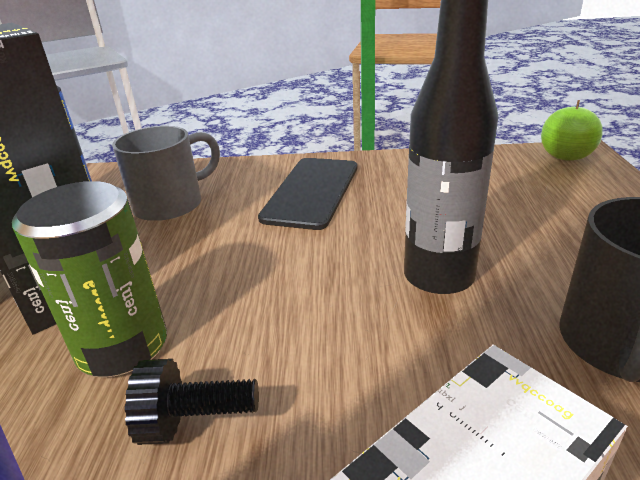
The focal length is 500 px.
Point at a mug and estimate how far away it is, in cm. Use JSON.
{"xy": [162, 171], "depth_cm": 50.1}
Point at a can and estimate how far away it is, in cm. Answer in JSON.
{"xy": [93, 275], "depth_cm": 29.8}
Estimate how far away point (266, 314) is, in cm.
39.2
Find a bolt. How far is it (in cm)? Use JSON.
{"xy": [171, 400], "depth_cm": 28.7}
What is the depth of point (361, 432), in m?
0.297
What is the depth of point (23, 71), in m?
0.315
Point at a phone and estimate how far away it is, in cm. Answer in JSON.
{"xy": [309, 194], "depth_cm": 54.1}
